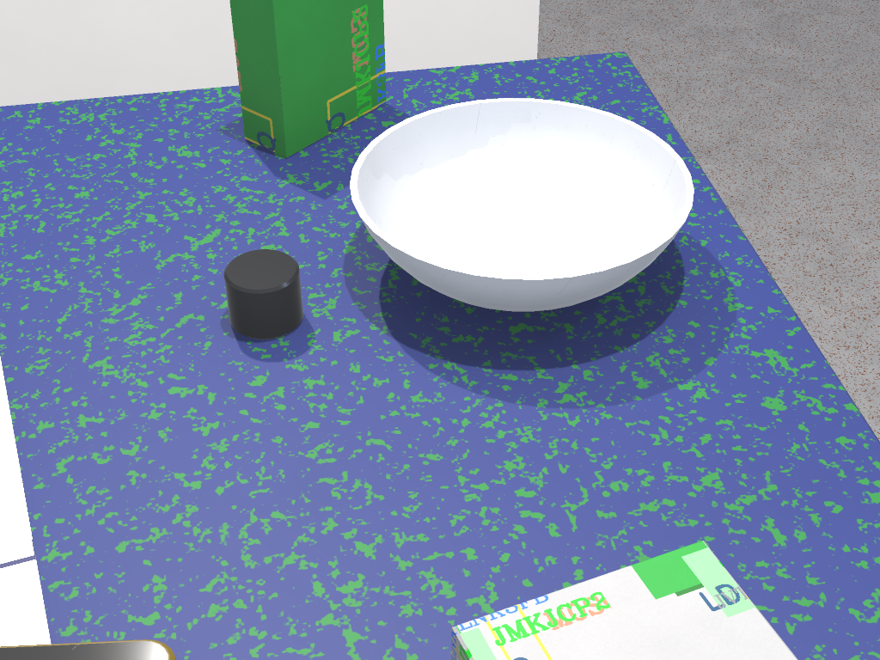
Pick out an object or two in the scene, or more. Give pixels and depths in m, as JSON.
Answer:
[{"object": "cylinder", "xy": [264, 294], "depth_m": 0.520}]

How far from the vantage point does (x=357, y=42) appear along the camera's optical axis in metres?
0.654

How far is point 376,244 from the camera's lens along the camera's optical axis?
58.9 centimetres

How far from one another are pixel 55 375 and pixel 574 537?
0.215m

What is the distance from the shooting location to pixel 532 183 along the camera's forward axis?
23.91 inches

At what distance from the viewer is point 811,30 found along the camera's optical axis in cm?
226.0

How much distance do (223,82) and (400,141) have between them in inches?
16.17

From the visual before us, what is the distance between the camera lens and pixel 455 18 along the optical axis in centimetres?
96.4

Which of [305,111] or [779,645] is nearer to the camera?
[779,645]

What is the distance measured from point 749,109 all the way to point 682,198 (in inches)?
61.79

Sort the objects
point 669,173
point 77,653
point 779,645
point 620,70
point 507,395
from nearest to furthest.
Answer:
point 779,645 < point 77,653 < point 507,395 < point 669,173 < point 620,70

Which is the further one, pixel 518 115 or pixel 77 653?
pixel 518 115

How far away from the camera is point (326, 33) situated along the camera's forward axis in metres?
0.634

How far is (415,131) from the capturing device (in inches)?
23.36

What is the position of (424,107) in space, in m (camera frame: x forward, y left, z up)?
(0.688, 0.008, 0.116)

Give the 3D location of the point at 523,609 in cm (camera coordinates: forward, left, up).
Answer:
(34.0, -2.2, -7.2)

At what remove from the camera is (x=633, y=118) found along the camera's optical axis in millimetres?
678

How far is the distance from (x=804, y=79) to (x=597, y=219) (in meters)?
1.651
